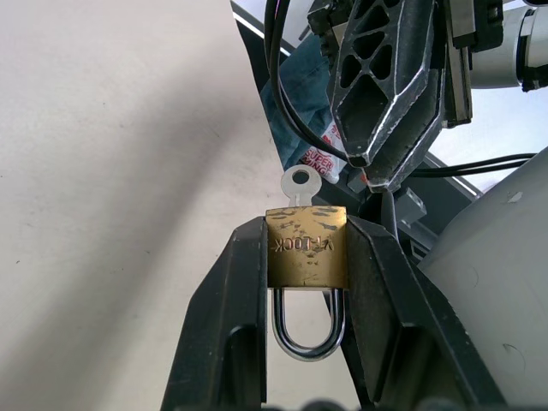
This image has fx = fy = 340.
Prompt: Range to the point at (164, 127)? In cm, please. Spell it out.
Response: Twenty-seven centimetres.

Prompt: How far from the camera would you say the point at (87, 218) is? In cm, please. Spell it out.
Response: Nineteen centimetres.

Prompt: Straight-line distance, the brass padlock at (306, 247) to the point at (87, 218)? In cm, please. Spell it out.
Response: Fifteen centimetres.

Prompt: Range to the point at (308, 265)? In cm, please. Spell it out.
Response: Nine centimetres.

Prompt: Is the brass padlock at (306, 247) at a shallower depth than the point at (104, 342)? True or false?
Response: True.

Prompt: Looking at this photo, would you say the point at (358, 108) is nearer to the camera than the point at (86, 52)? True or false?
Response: True.

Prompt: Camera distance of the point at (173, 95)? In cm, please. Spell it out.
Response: Twenty-nine centimetres.

